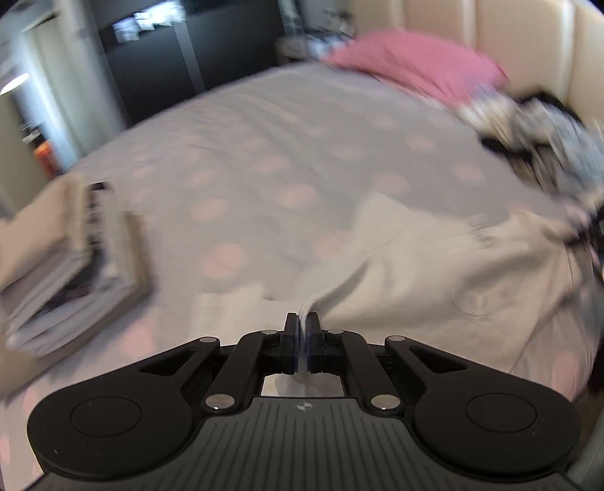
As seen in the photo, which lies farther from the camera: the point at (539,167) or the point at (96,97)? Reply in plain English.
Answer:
The point at (96,97) is farther.
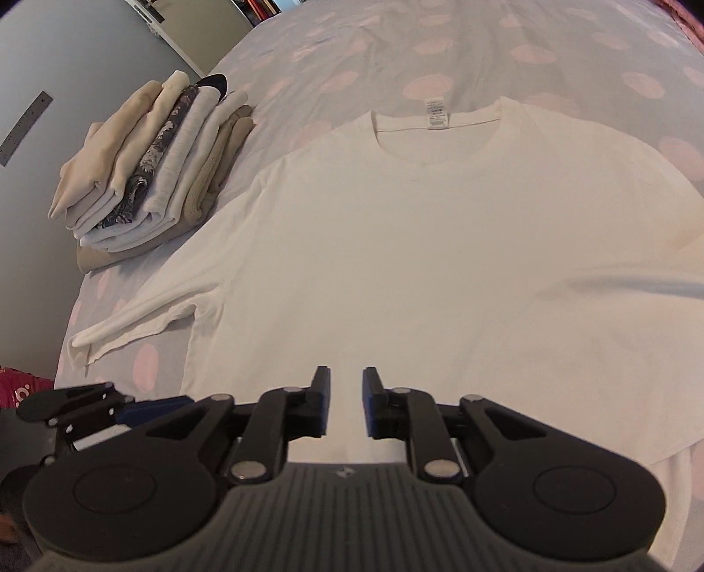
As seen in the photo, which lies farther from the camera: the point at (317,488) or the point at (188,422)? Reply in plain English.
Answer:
The point at (188,422) is farther.
